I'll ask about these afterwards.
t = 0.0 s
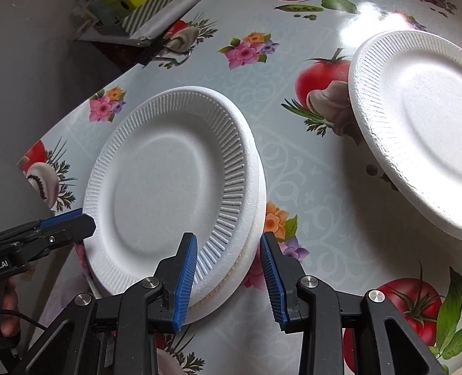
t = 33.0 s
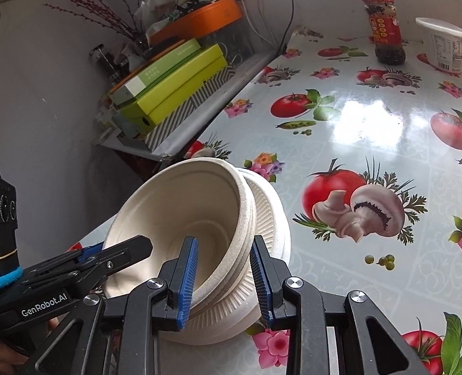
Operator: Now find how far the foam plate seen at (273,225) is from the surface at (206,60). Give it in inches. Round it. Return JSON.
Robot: {"result_in": 19}
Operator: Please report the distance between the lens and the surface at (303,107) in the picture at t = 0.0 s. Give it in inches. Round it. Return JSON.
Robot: {"result_in": 6}
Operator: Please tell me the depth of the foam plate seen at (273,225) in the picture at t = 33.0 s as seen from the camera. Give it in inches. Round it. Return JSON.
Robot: {"result_in": 6}
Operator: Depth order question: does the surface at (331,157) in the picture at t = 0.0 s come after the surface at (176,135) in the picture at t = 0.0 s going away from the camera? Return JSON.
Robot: {"result": false}
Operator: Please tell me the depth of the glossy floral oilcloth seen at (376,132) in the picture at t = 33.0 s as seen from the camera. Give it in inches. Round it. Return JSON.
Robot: {"result_in": 8}
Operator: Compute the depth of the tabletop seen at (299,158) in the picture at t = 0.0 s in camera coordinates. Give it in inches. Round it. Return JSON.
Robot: {"result_in": 6}
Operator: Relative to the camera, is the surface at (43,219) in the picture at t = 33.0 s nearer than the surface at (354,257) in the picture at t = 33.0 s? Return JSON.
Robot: {"result": false}
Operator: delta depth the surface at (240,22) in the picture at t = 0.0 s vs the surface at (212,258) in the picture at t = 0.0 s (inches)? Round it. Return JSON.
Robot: {"result_in": 3}
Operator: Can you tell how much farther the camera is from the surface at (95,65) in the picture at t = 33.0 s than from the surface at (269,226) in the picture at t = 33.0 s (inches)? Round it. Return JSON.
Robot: {"result_in": 23}
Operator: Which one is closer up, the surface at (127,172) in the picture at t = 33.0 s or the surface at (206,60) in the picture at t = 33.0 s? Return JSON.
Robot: {"result": "surface at (206,60) in the picture at t = 33.0 s"}
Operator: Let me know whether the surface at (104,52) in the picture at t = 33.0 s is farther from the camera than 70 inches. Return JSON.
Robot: {"result": false}
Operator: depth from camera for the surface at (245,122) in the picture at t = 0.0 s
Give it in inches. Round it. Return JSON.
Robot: {"result_in": 5}
